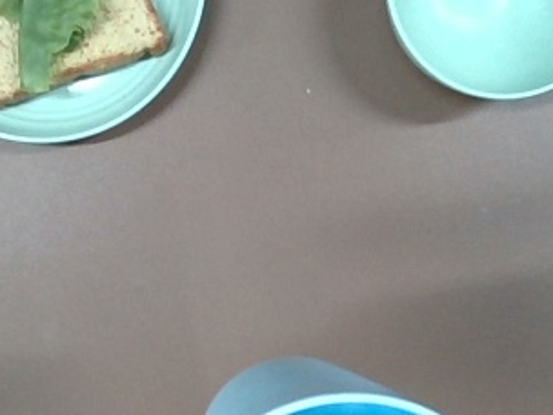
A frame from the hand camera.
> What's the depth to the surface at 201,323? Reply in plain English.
The surface at 201,323 has a depth from the camera of 45.6 centimeters.
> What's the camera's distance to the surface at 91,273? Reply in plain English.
By my estimate, the surface at 91,273 is 45.0 centimeters from the camera.
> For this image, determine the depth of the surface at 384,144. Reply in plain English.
The camera's distance to the surface at 384,144 comes out to 46.3 centimeters.
